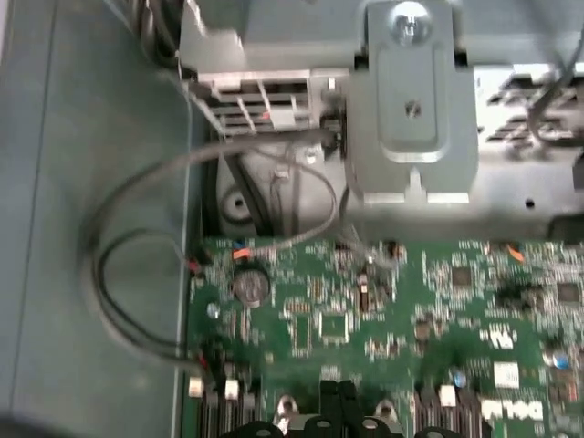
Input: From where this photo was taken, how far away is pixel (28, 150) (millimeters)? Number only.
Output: 105
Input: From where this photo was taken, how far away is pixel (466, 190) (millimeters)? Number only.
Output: 135
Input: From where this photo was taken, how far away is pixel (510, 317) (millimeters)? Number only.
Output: 203
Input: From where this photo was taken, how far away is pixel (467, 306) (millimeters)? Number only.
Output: 206
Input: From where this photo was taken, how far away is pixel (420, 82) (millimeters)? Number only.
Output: 140
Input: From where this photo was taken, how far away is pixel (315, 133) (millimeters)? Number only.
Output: 148
